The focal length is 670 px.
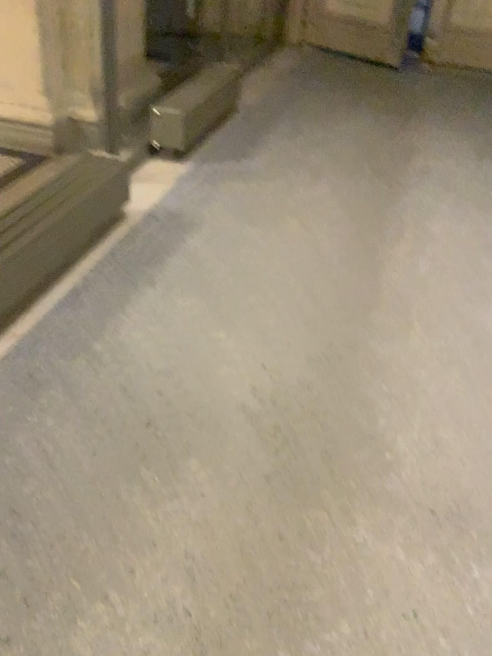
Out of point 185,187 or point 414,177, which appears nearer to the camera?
point 185,187

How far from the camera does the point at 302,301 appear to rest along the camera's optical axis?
2.91 m

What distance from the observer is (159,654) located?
1503 mm

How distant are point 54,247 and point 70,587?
137 cm

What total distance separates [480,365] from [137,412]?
52.6 inches

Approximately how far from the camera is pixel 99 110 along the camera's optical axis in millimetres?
4008

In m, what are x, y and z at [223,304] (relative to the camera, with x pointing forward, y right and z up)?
(2.83, -0.10, 0.10)

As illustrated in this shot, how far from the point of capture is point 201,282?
297cm

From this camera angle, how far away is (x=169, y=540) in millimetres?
1776

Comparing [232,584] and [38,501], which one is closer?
[232,584]

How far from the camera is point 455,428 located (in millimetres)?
2275

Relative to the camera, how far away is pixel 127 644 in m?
1.51

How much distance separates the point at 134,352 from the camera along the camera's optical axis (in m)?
2.48

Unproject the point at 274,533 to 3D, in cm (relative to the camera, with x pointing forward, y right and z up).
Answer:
(183, 8, -56)

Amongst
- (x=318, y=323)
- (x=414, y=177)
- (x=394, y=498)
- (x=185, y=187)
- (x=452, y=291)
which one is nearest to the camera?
(x=394, y=498)

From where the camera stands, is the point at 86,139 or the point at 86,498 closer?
the point at 86,498

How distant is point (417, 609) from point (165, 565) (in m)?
0.63

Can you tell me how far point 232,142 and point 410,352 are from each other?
247 cm

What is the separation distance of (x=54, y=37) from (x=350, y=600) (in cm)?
337

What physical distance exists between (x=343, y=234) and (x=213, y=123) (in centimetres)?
148

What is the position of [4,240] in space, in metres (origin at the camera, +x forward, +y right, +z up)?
(2.99, -1.08, 0.39)

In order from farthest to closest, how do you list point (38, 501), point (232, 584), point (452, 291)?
point (452, 291)
point (38, 501)
point (232, 584)

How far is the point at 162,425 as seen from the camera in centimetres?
216
